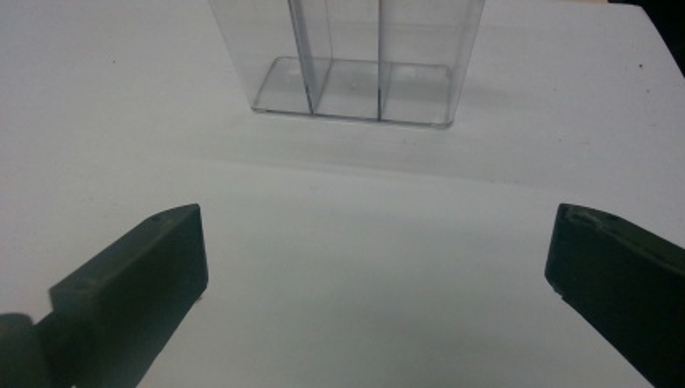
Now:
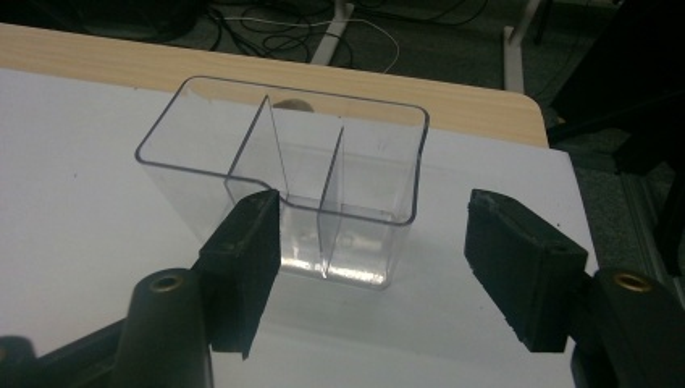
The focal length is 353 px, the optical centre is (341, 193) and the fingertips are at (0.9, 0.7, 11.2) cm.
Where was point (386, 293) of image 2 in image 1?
[450, 132]
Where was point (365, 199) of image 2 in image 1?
[416, 57]
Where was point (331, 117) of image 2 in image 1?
out of view
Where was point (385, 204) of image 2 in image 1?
[438, 60]
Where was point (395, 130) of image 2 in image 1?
out of view
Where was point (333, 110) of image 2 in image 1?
out of view
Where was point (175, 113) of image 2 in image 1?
out of view
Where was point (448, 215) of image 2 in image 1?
[510, 66]
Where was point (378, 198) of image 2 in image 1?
[430, 56]
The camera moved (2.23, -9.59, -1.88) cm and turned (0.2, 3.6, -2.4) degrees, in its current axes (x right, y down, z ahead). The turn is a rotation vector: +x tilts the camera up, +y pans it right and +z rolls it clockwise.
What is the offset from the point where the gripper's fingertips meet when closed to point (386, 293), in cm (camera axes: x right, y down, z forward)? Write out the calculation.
Match in image 1: (450, 132)
Lens distortion: small
Corrected for the turn = (450, 132) rotated by (-0.2, -3.6, 2.4) degrees = (428, 138)
Parallax in y = 138 − 293 = -155 px
Pixels from centre = 138 − 193 = -55 px
Depth = (focal length × move down − pixels from centre × move ahead) ÷ parallax = (353 × (-9.59) − (-55) × (-1.88)) ÷ (-155) = (-3385.27 − 103.4) ÷ (-155) = -3488.67 ÷ (-155) = 22.5 cm
Right of the camera = (x − centre x) × depth ÷ focal length = (386 − 341) × 22.5 ÷ 353 = 2.9 cm
Down from the camera = (y − centre y) × depth ÷ focal length = (293 − 193) × 22.5 ÷ 353 = 6.4 cm
From the fingertips = (right, down, depth) − fingertips = (2.9, 6.4, 22.5) − (0.9, 0.7, 11.2) = (2.0, 5.7, 11.3) cm
Would the fingertips close on that exact spot? no
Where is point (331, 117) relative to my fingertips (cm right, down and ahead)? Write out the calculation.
Match in image 1: out of view, so can't triangulate
Depth ≈ 19.9 cm
Right of the camera = (x − centre x) × depth ÷ focal length = (331 − 341) × 19.9 ÷ 353 = -0.6 cm
Down from the camera = (y − centre y) × depth ÷ focal length = (117 − 193) × 19.9 ÷ 353 = -4.3 cm
From the fingertips = (right, down, depth) − fingertips = (-0.6, -4.3, 19.9) − (0.9, 0.7, 11.2) = (-1.5, -5.0, 8.7) cm
Would the fingertips close on that exact spot? no
